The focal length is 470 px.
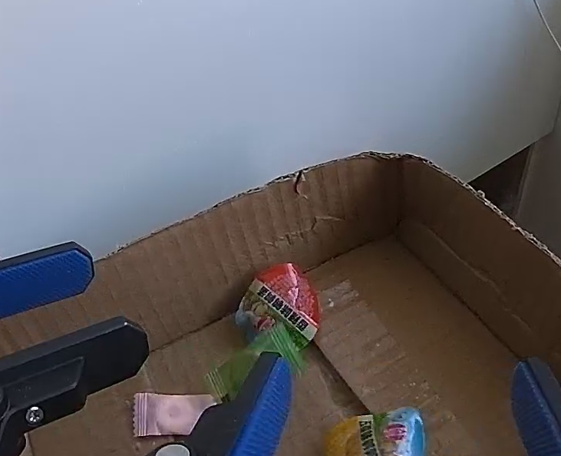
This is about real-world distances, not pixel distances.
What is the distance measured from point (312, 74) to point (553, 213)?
0.47 m

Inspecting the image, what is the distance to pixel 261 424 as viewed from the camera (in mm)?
94

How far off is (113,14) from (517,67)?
39.4cm

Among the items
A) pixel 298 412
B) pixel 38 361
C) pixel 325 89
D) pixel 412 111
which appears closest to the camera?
pixel 38 361

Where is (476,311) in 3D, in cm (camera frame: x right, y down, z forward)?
(9.7, 4.2, 22.0)

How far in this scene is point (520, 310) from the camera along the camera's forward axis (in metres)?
0.19

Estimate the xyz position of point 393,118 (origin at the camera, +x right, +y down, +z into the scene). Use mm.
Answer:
(90, -90, 373)

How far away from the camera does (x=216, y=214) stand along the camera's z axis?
218 mm

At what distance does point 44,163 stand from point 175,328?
0.11 metres

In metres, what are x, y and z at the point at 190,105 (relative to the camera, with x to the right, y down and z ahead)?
(-0.055, -0.071, 0.269)

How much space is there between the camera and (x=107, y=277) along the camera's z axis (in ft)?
0.67

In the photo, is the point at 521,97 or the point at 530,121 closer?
the point at 521,97

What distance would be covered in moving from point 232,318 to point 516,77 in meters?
0.39

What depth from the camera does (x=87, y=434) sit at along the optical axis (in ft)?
0.66

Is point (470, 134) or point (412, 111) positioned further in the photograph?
point (470, 134)

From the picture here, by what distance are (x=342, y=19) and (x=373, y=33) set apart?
0.104ft

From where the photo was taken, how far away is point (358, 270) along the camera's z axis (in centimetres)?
25.2

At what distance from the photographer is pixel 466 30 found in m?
0.35

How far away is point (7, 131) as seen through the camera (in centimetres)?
21.2

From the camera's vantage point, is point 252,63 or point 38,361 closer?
point 38,361

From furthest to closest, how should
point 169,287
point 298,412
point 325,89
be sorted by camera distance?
point 325,89 > point 169,287 > point 298,412

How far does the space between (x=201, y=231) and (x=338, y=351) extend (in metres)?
0.09

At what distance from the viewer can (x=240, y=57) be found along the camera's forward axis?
0.27m
